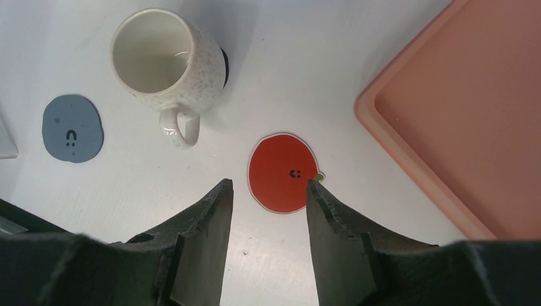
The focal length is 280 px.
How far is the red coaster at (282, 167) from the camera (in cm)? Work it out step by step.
Real size ≈ 8.4 cm
Opposite edges: (261, 204), (303, 142)
Size in the image = √((303 - 261)² + (204 - 142)²) = 75 px
Depth = focal length × real size / size in the image = 280 × 8.4 / 75 = 31.4 cm
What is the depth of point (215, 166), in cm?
31.7
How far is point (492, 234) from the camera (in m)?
0.24
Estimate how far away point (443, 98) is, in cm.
27.2
